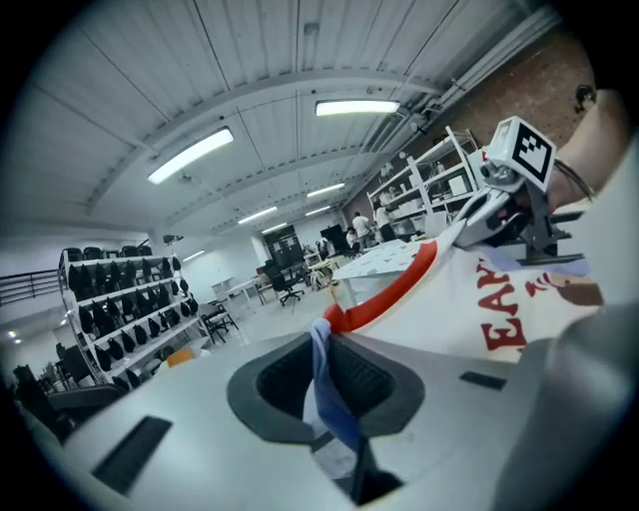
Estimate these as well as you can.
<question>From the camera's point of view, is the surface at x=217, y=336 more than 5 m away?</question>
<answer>No</answer>
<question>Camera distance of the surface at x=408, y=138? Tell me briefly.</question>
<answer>Maybe 2.54 m.</answer>
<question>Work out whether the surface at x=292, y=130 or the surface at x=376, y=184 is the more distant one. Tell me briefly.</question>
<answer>I think the surface at x=376, y=184.</answer>
